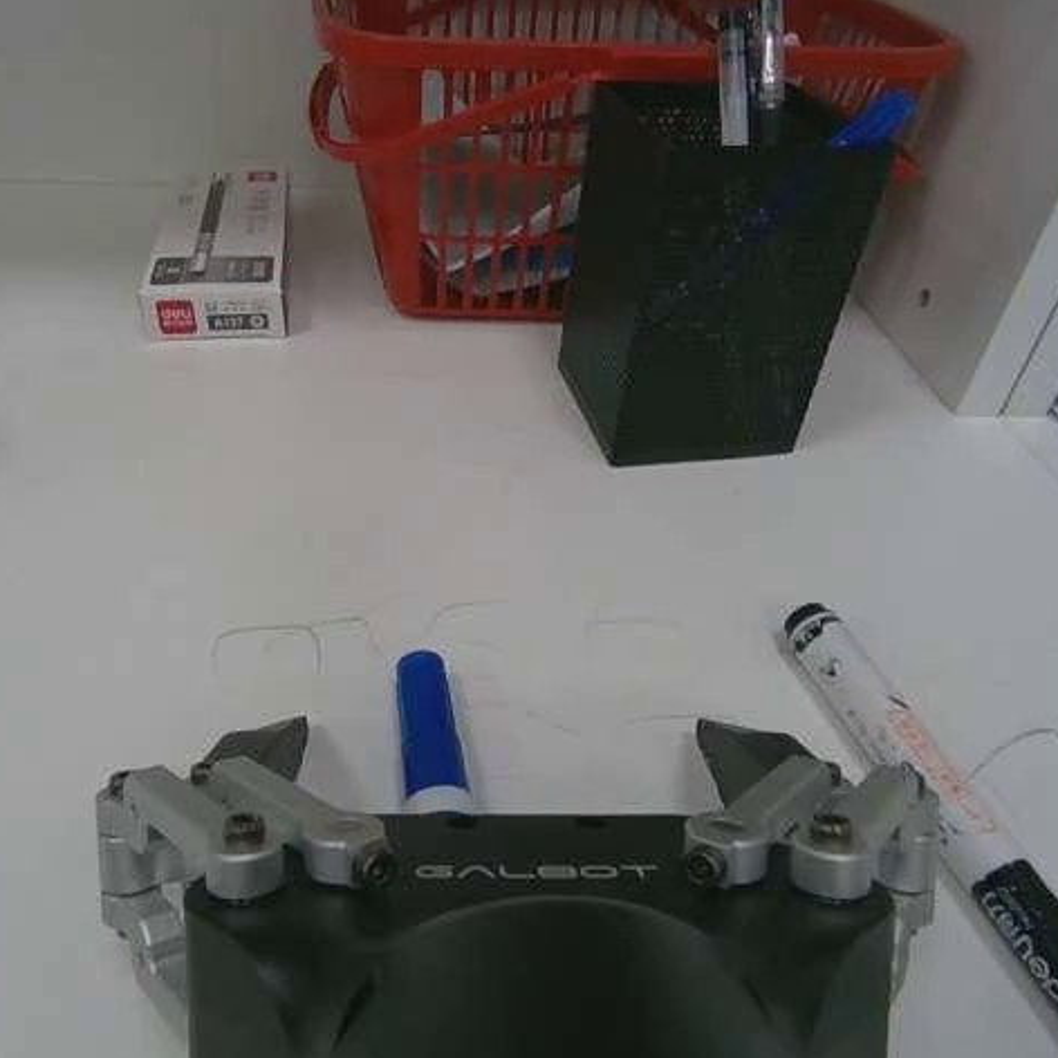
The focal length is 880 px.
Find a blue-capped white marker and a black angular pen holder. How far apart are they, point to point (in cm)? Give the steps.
Blue-capped white marker: pixel (435, 778), depth ≈ 19.5 cm
Black angular pen holder: pixel (720, 252), depth ≈ 26.4 cm
Gap across the image ≈ 16.3 cm
Depth gap = 26.4 - 19.5 = 6.9 cm
Distance = √(gap across the image² + depth gap²) = √(16.3² + 6.9²) = 17.7 cm
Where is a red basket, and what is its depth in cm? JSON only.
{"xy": [465, 88], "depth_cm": 31.3}
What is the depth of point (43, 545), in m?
0.270
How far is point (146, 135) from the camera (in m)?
0.483
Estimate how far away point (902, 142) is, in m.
0.375
